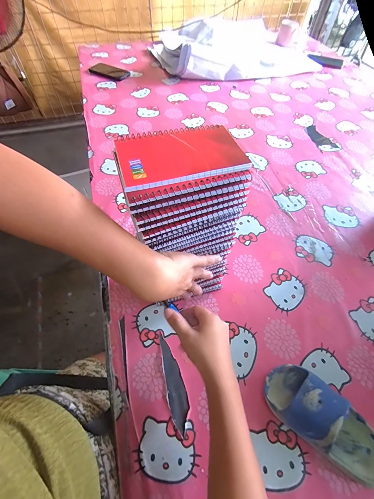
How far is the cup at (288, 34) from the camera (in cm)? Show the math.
Opposite edges: (291, 20), (285, 47)
Real span ≈ 13.8 cm
Span in the image = √((291 - 285)² + (47 - 20)²) = 28 px
Focal length ≈ 240 px
Distance = focal length × real span / span in the image = 240 × 13.8 / 28 = 118.3 cm
